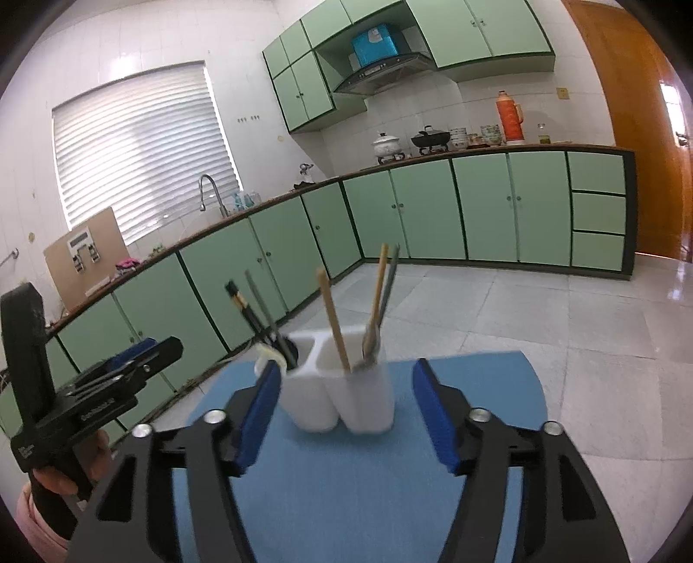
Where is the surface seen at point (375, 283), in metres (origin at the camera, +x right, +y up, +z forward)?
(0.208, 0.083, 1.923)

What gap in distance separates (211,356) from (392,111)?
2.378m

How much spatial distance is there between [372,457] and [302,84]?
2.567 m

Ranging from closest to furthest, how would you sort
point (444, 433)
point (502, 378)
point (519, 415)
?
point (444, 433), point (519, 415), point (502, 378)

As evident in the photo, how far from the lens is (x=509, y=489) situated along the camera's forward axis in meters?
0.180

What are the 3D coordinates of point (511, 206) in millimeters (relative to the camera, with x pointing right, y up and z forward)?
(973, 521, 1292)

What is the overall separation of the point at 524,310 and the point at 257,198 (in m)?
2.070

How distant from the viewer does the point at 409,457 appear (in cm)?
26.3

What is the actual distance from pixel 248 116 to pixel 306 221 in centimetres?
122.9

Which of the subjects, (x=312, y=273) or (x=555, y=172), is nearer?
(x=555, y=172)

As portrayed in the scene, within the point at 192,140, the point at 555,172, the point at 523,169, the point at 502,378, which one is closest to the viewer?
the point at 502,378

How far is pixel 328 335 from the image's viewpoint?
0.319 m

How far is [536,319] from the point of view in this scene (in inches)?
41.10

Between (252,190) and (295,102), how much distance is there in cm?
93.4

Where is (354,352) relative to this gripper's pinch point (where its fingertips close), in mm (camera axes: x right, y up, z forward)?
(9, -32, 182)

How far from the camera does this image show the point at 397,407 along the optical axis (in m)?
0.337

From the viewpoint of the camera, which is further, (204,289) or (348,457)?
(204,289)

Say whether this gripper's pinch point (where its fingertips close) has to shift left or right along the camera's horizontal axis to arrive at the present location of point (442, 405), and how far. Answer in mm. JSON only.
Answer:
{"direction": "right", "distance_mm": 33}

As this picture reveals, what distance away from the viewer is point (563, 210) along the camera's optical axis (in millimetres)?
1068

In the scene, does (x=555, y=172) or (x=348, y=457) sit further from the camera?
(x=555, y=172)

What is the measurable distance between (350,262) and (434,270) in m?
0.716

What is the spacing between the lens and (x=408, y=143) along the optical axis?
78.82 inches

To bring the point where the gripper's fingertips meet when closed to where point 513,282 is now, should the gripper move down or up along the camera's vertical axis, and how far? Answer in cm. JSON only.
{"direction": "up", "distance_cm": 11.3}

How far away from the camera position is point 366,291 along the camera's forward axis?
1.852 m

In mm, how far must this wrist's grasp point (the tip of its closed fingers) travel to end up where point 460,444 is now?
71

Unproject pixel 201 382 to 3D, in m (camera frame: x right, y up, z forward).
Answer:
(-0.872, -0.528, 1.370)

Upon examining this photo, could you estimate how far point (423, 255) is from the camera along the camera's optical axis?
1.916 meters
